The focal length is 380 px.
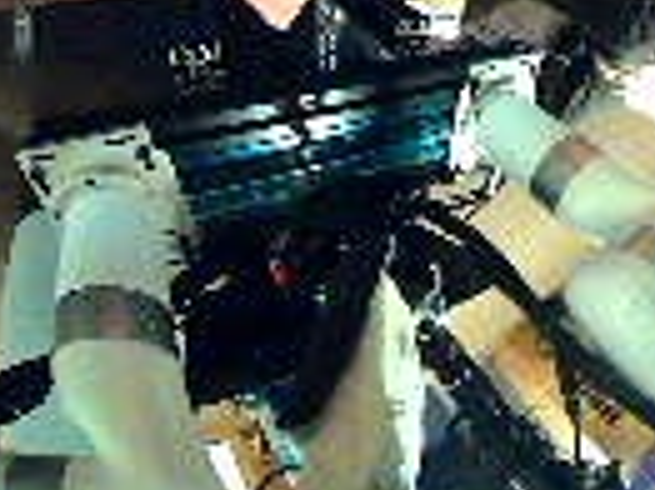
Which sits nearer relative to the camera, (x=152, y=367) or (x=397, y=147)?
(x=152, y=367)

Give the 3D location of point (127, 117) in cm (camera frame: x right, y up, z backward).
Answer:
(-18.0, 9.4, -31.2)

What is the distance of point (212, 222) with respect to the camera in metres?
0.427

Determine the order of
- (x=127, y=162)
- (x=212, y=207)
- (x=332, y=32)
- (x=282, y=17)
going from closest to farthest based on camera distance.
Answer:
1. (x=282, y=17)
2. (x=127, y=162)
3. (x=212, y=207)
4. (x=332, y=32)

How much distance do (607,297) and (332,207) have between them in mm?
313

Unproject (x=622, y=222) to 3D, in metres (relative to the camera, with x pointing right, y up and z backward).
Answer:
(0.275, -0.003, -0.305)

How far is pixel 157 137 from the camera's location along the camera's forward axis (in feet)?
1.070

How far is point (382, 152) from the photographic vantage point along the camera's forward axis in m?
0.437

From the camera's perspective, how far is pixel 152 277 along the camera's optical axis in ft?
0.999

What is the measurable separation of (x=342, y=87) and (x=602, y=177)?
28.1 centimetres

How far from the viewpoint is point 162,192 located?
359 mm

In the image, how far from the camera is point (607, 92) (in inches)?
33.19

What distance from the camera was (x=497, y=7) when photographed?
3.278 ft

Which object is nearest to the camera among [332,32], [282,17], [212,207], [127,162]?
[282,17]

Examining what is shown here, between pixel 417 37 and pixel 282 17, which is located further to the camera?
pixel 417 37

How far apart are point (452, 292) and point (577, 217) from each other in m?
0.154

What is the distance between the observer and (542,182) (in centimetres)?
36.5

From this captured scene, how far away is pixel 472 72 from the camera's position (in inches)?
14.96

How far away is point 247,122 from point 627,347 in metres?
0.386

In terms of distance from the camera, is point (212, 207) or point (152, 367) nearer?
point (152, 367)

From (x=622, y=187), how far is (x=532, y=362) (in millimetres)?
4662

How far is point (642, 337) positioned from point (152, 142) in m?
0.437

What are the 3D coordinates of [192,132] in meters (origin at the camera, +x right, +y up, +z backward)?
(-0.127, 0.093, -0.340)
